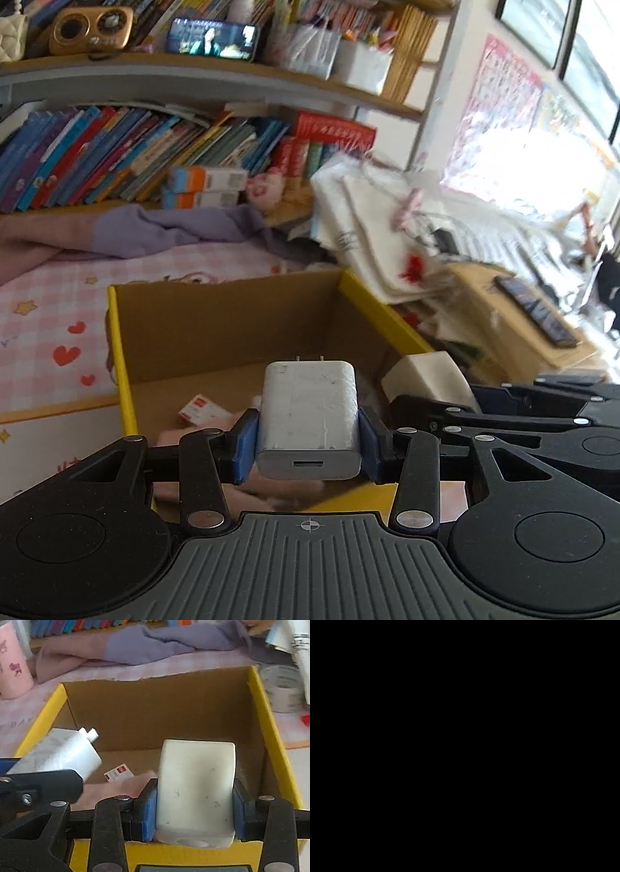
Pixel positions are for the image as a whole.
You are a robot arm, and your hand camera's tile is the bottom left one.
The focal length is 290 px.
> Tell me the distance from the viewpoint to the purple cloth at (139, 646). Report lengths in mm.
Roughly 588 mm from the viewpoint.
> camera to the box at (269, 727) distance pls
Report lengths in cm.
22.9 cm.
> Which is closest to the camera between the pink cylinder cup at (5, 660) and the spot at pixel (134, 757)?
The spot at pixel (134, 757) sits closer.
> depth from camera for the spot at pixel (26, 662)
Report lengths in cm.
It's roughly 63.1 cm from the lens.
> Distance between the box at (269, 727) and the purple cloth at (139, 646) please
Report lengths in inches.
Roughly 16.8 in in a straight line.
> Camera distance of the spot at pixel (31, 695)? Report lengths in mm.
The depth is 578 mm.
